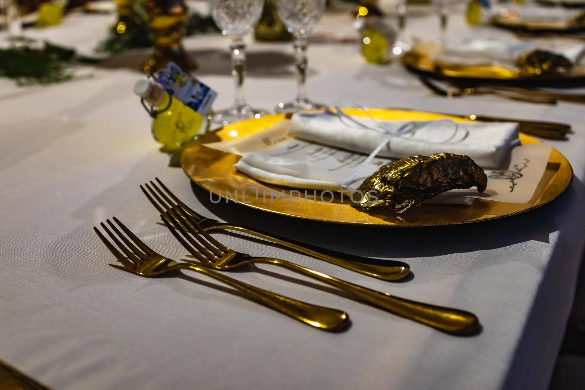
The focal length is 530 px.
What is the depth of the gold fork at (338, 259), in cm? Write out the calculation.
Endpoints: (140, 186), (406, 277)
True size ≈ 26.8 cm
Apparent size = √((406 - 140)² + (277 - 186)²) = 281 px
Depth = focal length · true size / apparent size = 530 · 26.8 / 281 = 50.5 cm
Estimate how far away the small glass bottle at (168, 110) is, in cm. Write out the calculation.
Endpoints: (133, 88), (196, 136)
True size ≈ 11.9 cm
Apparent size = √((196 - 133)² + (136 - 88)²) = 79 px
Depth = focal length · true size / apparent size = 530 · 11.9 / 79 = 79.8 cm
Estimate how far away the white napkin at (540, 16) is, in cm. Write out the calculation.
Endpoints: (505, 13), (584, 20)
True size ≈ 27.8 cm
Apparent size = √((584 - 505)² + (20 - 13)²) = 79 px
Depth = focal length · true size / apparent size = 530 · 27.8 / 79 = 186.5 cm
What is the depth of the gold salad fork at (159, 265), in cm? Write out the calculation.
Endpoints: (93, 229), (341, 331)
True size ≈ 22.9 cm
Apparent size = √((341 - 93)² + (331 - 229)²) = 268 px
Depth = focal length · true size / apparent size = 530 · 22.9 / 268 = 45.3 cm
